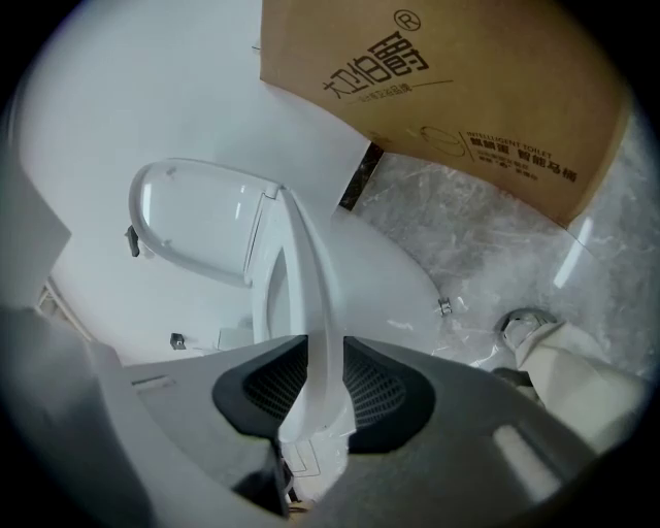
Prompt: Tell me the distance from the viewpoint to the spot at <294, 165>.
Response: Approximately 61.7 cm

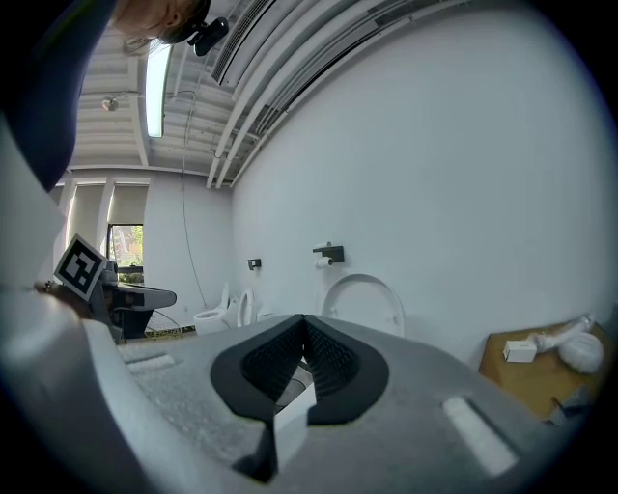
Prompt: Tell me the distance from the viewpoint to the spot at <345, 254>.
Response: Approximately 83.8 cm

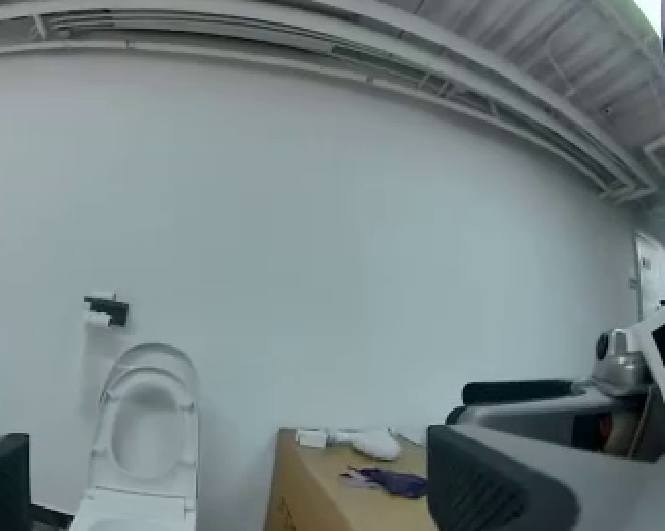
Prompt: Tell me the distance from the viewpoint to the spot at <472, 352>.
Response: Approximately 170.3 cm

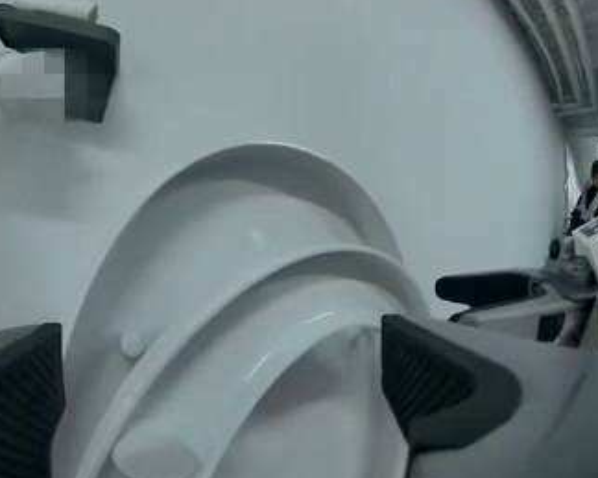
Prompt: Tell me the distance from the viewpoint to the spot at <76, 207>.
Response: Approximately 28.6 cm

